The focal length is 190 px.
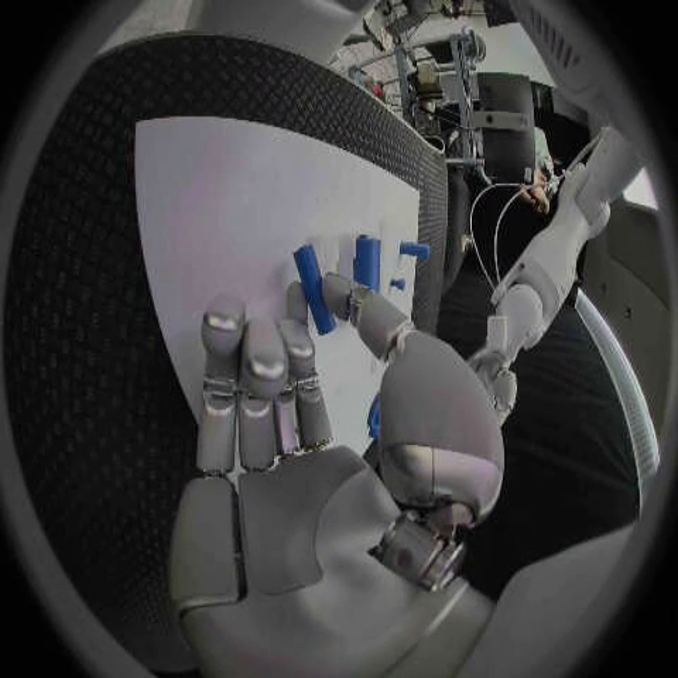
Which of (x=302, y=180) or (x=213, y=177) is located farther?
(x=302, y=180)

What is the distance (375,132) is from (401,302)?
215 millimetres

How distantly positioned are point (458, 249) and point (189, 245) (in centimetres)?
155.6

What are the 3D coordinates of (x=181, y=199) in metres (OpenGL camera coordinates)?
(-0.080, 0.058, -0.070)

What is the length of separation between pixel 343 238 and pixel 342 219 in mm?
14

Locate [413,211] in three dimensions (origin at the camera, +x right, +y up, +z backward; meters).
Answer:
(0.138, 0.177, -0.285)

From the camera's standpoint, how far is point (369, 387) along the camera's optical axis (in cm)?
28.8

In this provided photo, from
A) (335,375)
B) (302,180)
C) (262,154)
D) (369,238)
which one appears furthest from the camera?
(335,375)

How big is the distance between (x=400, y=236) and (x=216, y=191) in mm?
248

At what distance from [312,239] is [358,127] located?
0.402 ft

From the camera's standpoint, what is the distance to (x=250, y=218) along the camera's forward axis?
10.2cm

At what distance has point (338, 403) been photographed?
0.227 meters

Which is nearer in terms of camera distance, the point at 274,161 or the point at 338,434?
the point at 274,161

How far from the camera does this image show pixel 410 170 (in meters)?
0.259

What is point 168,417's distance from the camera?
88 millimetres

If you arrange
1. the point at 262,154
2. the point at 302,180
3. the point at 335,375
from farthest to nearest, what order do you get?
1. the point at 335,375
2. the point at 302,180
3. the point at 262,154

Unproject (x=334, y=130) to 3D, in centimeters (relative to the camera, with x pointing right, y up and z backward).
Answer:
(0.0, 14.9, -13.1)

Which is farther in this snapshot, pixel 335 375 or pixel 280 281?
pixel 335 375

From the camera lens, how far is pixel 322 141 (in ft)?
0.413

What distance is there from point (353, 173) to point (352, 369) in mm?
178

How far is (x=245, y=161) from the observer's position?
0.291ft

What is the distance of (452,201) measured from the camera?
3.235 ft

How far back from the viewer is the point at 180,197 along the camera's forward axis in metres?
0.069
